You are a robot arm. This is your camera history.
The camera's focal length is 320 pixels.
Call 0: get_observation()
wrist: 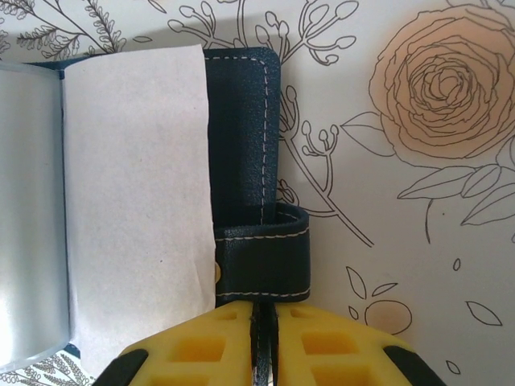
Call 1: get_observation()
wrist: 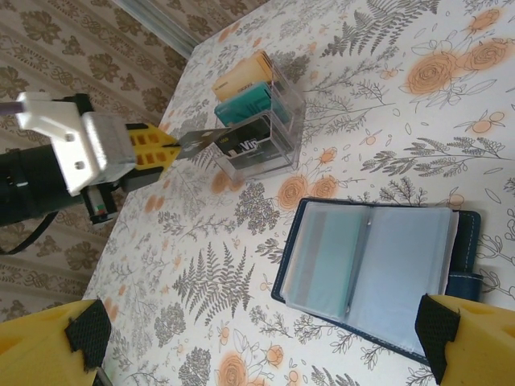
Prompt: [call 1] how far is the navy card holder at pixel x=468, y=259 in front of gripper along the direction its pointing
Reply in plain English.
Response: Looks like 90 millimetres.

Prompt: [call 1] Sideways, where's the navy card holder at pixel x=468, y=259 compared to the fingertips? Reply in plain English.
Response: It comes to 132 millimetres right.

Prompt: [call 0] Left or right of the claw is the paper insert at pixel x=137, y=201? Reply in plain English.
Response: Easy: left.

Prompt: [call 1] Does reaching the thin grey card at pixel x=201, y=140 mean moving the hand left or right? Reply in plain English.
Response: left

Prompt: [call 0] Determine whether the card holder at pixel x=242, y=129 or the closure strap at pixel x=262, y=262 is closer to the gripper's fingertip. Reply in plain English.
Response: The closure strap sits closer.

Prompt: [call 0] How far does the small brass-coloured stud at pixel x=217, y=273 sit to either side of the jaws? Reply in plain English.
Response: About 12 millimetres left.

